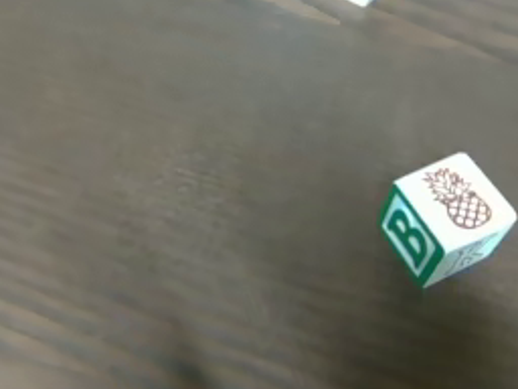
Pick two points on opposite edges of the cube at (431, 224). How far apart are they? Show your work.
Physical size ~ 3.8 cm
Endpoints: (396, 248), (491, 185)
Size in pixels = sqrt((491 - 396)**2 + (248 - 185)**2) = 114 px
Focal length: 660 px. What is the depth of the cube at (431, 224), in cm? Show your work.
Depth = focal length * physical size / size in pixels = 660 * 3.8 / 114 = 22.0 cm
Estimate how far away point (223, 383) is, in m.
0.204
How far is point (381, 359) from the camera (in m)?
0.212
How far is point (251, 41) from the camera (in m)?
0.298
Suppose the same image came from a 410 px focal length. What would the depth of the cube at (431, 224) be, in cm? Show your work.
Depth = focal length * physical size / size in pixels = 410 * 3.8 / 114 = 13.7 cm
